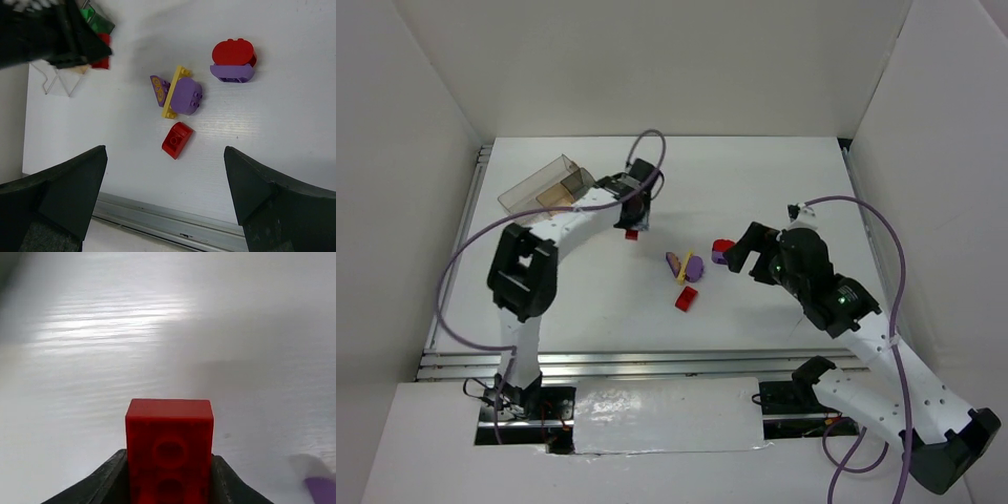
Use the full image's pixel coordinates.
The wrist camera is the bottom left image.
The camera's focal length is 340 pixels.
Tell me the distance from the camera to the red brick seen at (169, 480).
a: 10.1 in b: 5.1 in
b

